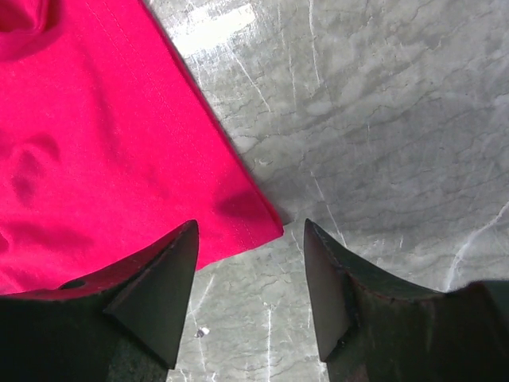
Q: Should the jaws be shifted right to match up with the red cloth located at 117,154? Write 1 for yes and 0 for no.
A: 0
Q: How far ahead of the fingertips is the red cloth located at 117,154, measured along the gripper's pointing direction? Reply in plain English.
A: Depth-wise, along the approach, the red cloth located at 117,154 lies in front of the fingers by 33 millimetres.
